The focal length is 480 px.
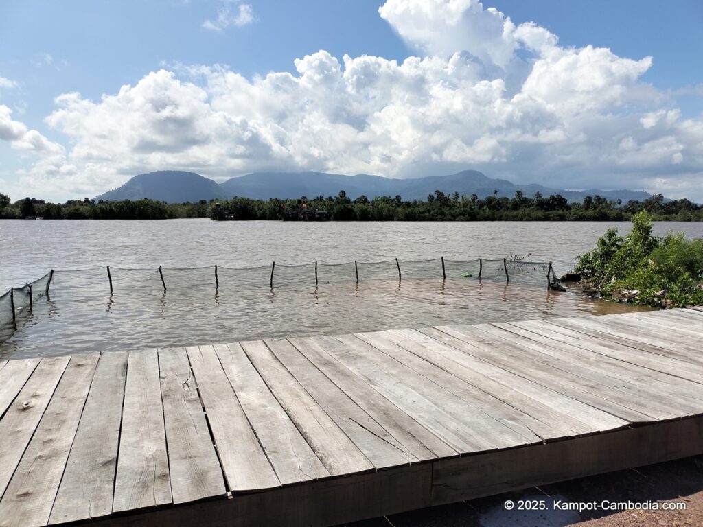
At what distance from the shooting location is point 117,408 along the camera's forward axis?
3.63 metres

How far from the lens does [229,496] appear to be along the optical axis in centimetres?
255

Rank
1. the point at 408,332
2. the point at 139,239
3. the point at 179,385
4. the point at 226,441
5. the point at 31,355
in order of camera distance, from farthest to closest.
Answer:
the point at 139,239
the point at 31,355
the point at 408,332
the point at 179,385
the point at 226,441

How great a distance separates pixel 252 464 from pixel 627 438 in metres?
2.65

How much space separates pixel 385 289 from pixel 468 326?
53.8ft

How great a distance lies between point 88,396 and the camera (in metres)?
3.87

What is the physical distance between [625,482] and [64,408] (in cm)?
424

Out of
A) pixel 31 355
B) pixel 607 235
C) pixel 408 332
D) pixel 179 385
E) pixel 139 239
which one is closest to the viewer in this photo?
pixel 179 385

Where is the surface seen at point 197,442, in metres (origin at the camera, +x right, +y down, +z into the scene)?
(-1.00, 1.16, 3.09)

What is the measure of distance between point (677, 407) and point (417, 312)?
1370cm

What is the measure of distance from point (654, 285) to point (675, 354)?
579 inches

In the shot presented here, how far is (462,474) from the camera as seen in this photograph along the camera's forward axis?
302 cm

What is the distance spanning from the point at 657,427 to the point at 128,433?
3.78 m

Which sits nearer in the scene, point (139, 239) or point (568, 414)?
point (568, 414)

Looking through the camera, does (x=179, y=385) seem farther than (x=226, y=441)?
Yes

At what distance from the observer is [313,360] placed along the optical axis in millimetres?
4871

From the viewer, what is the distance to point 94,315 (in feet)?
55.9

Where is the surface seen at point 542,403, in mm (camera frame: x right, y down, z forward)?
(1517, 1114, 3791)

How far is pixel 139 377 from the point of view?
171 inches

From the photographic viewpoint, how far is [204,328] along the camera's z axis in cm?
1484

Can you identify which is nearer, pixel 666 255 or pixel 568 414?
pixel 568 414

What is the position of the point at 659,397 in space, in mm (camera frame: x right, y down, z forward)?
(2529, 1102, 3924)

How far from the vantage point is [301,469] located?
2764 millimetres
